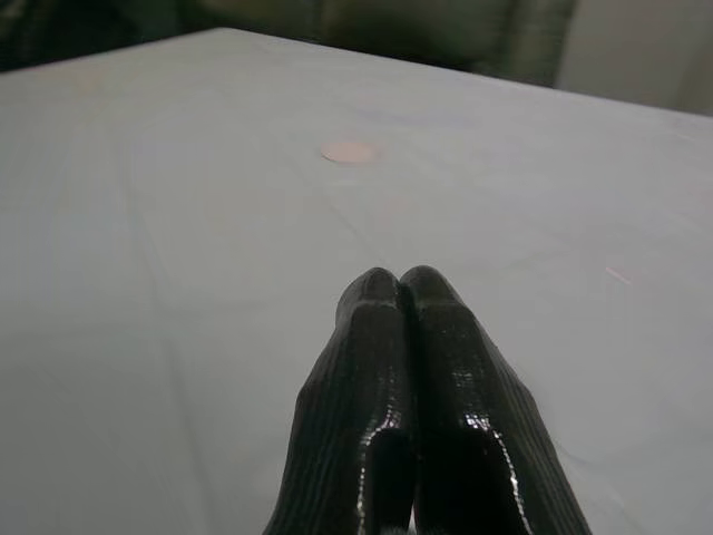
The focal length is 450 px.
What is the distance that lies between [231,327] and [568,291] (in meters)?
0.179

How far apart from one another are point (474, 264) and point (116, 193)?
0.226 m

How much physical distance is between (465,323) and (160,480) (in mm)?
125

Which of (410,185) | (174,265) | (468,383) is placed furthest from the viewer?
(410,185)

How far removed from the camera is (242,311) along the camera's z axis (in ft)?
0.679

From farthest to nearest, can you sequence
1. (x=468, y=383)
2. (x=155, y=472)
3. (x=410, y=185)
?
(x=410, y=185), (x=155, y=472), (x=468, y=383)

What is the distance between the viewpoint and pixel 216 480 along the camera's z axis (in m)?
0.144

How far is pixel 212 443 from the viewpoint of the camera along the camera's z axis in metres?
0.154

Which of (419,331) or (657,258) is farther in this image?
(657,258)

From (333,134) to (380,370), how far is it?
1.187 feet

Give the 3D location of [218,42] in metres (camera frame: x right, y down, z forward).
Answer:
(-0.253, -0.395, 0.811)

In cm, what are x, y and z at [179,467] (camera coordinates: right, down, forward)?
(-5.9, 6.9, 14.7)

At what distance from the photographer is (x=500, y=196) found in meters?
0.328

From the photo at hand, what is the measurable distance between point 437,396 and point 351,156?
31.5 cm

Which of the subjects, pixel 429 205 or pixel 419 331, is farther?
pixel 429 205

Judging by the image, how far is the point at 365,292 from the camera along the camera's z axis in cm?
8.5

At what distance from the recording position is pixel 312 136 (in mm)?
391

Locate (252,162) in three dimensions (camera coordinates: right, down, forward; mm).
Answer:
(-80, -75, 342)

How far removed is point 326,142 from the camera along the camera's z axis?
38.2cm

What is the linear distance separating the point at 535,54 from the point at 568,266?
36.78 inches

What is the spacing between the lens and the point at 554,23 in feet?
3.268

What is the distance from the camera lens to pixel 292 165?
341mm

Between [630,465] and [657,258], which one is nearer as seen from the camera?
[630,465]
